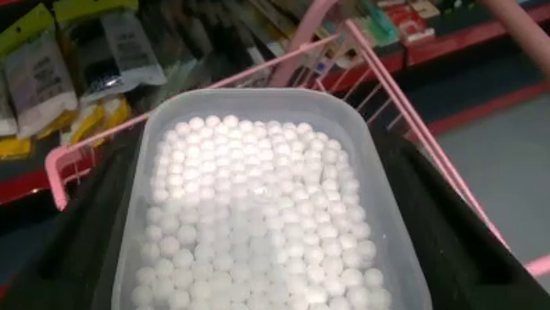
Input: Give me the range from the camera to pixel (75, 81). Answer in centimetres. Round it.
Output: 78
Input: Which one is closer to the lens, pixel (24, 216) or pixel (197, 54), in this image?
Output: pixel (197, 54)
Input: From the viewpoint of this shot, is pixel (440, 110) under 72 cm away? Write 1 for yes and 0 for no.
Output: 0
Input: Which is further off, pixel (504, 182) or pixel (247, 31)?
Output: pixel (504, 182)
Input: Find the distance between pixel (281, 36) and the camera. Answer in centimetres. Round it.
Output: 95
